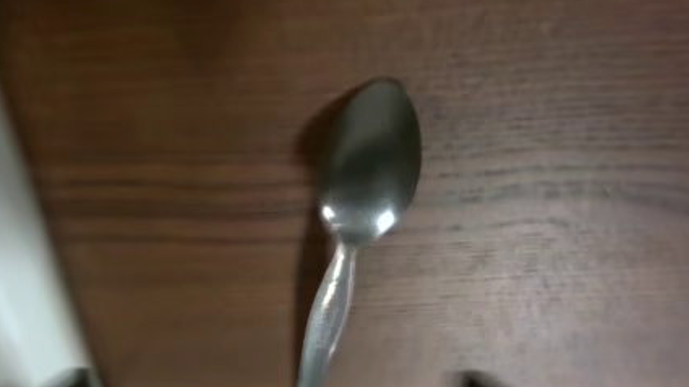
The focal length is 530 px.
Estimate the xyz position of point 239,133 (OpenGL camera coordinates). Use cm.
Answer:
(-3.1, 1.8, -15.3)

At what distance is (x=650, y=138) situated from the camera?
165 mm

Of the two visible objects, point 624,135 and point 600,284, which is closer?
point 624,135

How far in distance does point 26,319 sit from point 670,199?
0.217m

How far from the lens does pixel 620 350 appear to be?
0.202 meters

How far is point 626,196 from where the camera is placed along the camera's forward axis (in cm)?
17.4

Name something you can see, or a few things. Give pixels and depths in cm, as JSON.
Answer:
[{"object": "loose spoon", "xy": [362, 196], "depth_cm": 15.4}]

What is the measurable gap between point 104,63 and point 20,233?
0.067 metres

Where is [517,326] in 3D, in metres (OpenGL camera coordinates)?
(0.060, -0.047, -0.193)

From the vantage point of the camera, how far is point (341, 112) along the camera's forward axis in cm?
15.3

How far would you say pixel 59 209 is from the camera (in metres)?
0.158

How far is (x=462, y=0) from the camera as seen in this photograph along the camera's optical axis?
0.143 meters

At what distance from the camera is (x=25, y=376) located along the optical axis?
0.186 m

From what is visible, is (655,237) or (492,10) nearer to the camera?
(492,10)

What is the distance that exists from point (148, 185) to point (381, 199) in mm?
71

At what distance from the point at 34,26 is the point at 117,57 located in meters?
0.024

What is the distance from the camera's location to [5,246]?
162mm

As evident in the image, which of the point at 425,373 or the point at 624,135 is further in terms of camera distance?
the point at 425,373
